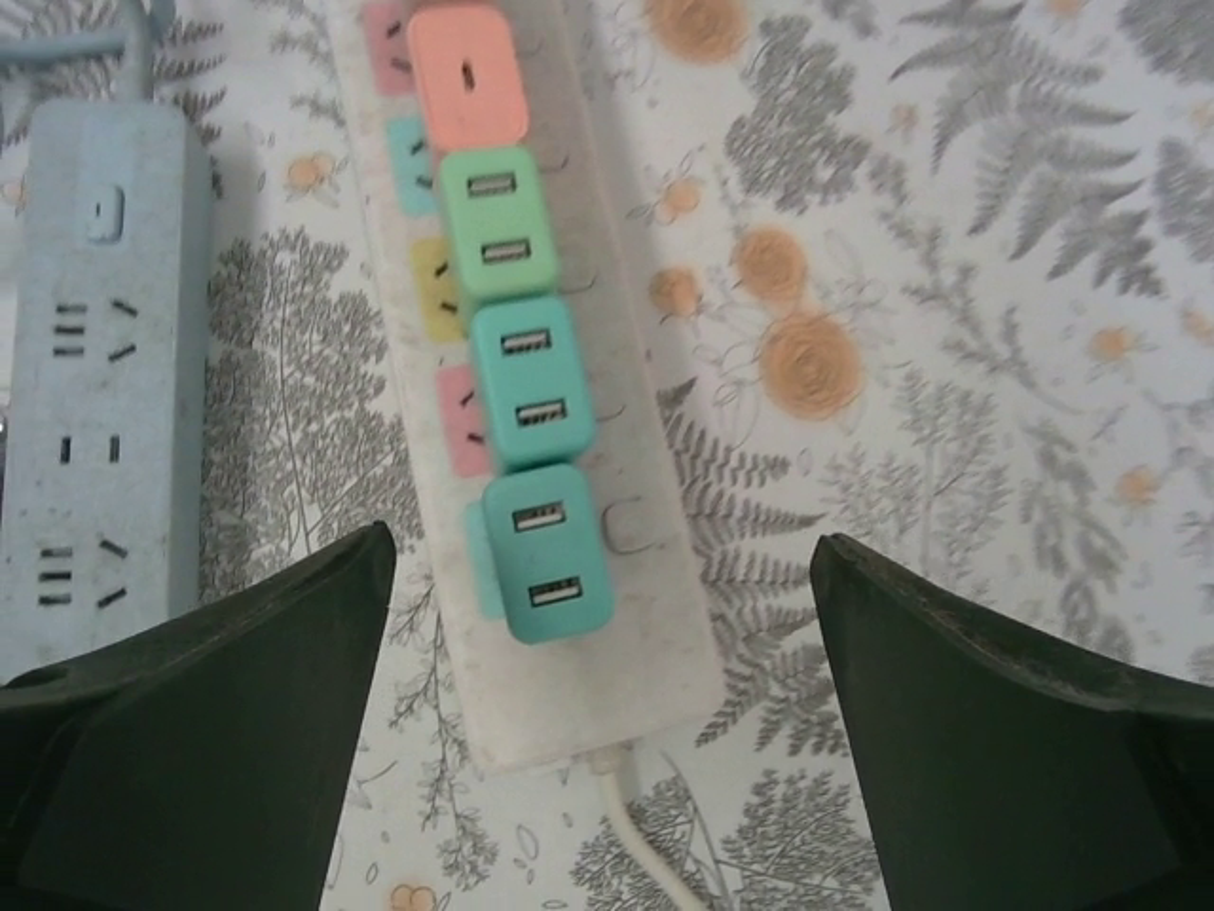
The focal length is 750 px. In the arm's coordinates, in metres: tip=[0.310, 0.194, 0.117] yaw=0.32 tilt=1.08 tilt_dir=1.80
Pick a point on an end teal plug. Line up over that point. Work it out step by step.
End teal plug: pixel (541, 562)
Spot straight below the gripper: (583, 556)
Offset right in the image ≈ -0.010 m
Offset up in the image ≈ -0.001 m
Image right, in the arm's axes = (cos(yaw), sin(yaw)) = (cos(0.32), sin(0.32)) = (0.949, 0.315)
Image up, in the arm's axes = (-sin(yaw), cos(yaw)) = (-0.315, 0.949)
Move = offset right · image right + offset up · image up = -0.010 · (0.949, 0.315) + (-0.001) · (-0.315, 0.949) = (-0.009, -0.004) m
New position = tip + move = (0.310, 0.194) + (-0.009, -0.004) = (0.301, 0.190) m
Distance to move = √((-0.009)² + (-0.004)²) = 0.010 m
Lined up before the move (within 0.02 m)? 0.010 < 0.02, so yes
